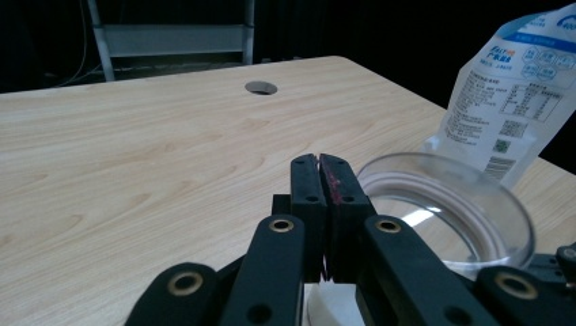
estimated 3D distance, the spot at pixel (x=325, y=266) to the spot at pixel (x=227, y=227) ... 16.6 cm
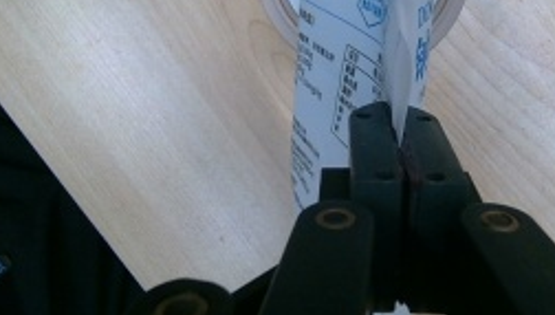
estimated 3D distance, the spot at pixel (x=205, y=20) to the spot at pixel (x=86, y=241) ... 17.2 cm
